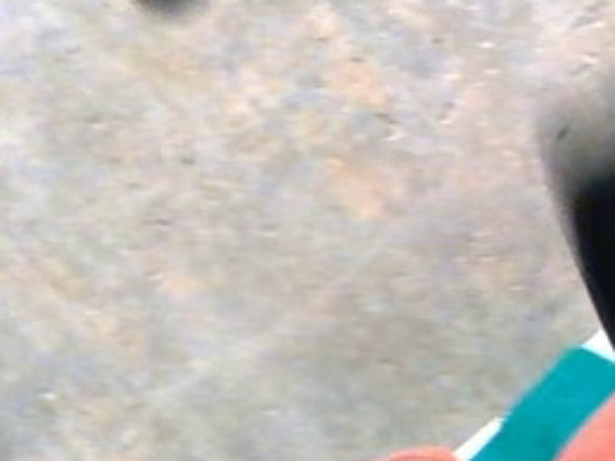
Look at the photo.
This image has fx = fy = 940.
depth to pixel (362,381) ... 52.4 centimeters.
Euclidean distance the teal strip near (542,428) to pixel (20,72) ... 31.6 centimeters.
pixel (506,412) farther than pixel (566,426) by ... 7.5 centimeters.
